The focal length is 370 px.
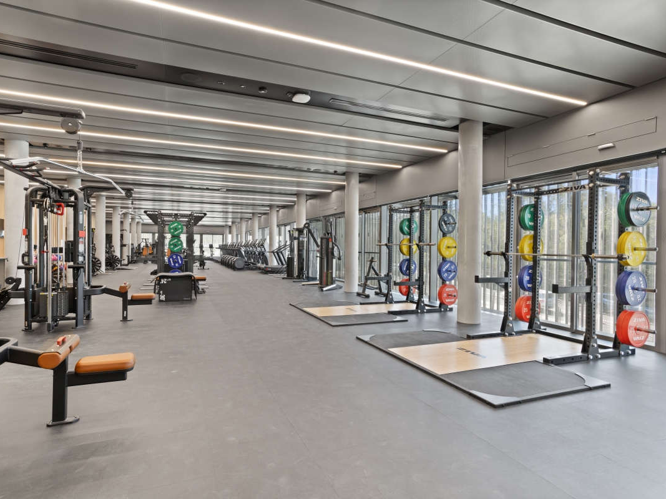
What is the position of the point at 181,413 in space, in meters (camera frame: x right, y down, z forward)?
(-1.17, 1.27, 2.82)

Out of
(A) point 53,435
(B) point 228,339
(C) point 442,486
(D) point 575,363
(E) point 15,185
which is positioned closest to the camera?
(C) point 442,486

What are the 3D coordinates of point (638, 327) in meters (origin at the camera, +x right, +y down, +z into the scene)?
(3.46, 0.89, 4.36)

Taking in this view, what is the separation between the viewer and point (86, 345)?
183 inches

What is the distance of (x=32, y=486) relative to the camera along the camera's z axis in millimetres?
1922

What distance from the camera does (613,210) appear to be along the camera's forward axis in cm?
580

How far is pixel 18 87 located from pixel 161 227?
5210mm

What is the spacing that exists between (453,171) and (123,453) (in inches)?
295

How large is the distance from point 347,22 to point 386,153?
5.02 meters

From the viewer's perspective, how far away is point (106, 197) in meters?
16.4

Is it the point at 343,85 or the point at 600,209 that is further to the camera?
the point at 600,209

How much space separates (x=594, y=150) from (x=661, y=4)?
2403mm

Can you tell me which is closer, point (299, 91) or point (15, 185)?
point (299, 91)

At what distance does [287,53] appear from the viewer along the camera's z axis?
13.4 feet

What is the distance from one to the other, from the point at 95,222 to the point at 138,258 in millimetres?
11593

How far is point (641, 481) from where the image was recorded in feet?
7.05

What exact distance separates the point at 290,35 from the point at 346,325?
4210 millimetres

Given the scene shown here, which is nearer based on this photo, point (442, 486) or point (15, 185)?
point (442, 486)

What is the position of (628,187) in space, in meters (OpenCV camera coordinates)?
(3.59, -0.75, 4.67)

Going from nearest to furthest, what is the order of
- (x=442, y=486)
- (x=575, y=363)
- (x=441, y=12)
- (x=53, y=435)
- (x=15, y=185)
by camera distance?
(x=442, y=486) → (x=53, y=435) → (x=441, y=12) → (x=575, y=363) → (x=15, y=185)

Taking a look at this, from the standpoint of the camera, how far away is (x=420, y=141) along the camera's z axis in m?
7.49

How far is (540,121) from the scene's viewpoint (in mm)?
6189

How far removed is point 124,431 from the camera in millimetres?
2524
